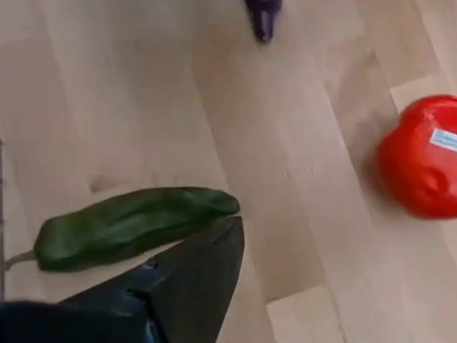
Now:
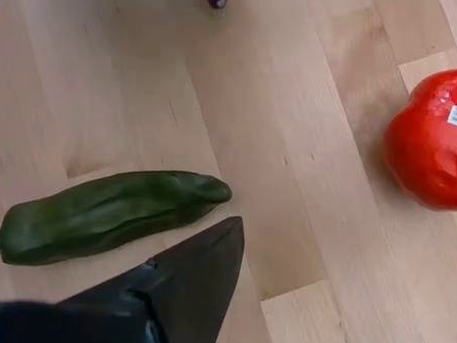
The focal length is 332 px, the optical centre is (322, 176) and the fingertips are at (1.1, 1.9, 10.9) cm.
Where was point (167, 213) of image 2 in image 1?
[182, 225]
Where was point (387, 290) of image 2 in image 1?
[381, 294]
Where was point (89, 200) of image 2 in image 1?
[112, 214]
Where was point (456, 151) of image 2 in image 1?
[438, 168]
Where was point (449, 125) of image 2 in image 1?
[431, 145]
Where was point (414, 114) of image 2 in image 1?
[401, 135]
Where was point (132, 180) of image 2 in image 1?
[150, 195]
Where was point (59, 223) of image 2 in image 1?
[86, 234]
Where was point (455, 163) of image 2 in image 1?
[437, 179]
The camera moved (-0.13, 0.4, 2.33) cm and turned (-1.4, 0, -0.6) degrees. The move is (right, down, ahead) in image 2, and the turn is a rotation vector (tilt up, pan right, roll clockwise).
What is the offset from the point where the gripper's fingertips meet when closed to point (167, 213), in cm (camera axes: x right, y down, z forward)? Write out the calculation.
In image 1: (182, 225)
Lens distortion: small
With the camera's turn undone = (182, 225) rotated by (1.4, 0, 0.6) degrees = (182, 215)
Shift in x = 182 - 167 = 15 px
Pixels from centre = 182 - 322 = -140 px
Depth = (focal length * move right - pixels from centre * move ahead) / shift = (332 * (-0.13) - (-140) * 2.33) / 15 = (-43.16 - (-326.2)) / 15 = 283.04 / 15 = 18.9 cm
Right of the camera = (x - centre x) * depth / focal length = (167 - 322) * 18.9 / 332 = -8.8 cm
Down from the camera = (y - centre y) * depth / focal length = (213 - 176) * 18.9 / 332 = 2.1 cm
From the fingertips = (right, down, depth) - fingertips = (-8.8, 2.1, 18.9) - (1.1, 1.9, 10.9) = (-9.9, 0.2, 8.0) cm
Is that point where the fingertips would close? no
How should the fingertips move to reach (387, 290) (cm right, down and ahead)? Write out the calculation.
In image 1: (381, 294)
Lens distortion: small
With the camera's turn undone = (381, 294) rotated by (1.4, 0, 0.6) degrees = (379, 286)
Shift in x = 379 - 387 = -8 px, too small to triangulate
Depth ~ 21.6 cm
Right of the camera = (x - centre x) * depth / focal length = (387 - 322) * 21.6 / 332 = 4.2 cm
Down from the camera = (y - centre y) * depth / focal length = (290 - 176) * 21.6 / 332 = 7.4 cm
From the fingertips = (right, down, depth) - fingertips = (4.2, 7.4, 21.6) - (1.1, 1.9, 10.9) = (3.1, 5.5, 10.7) cm
Is that point where the fingertips would close? no
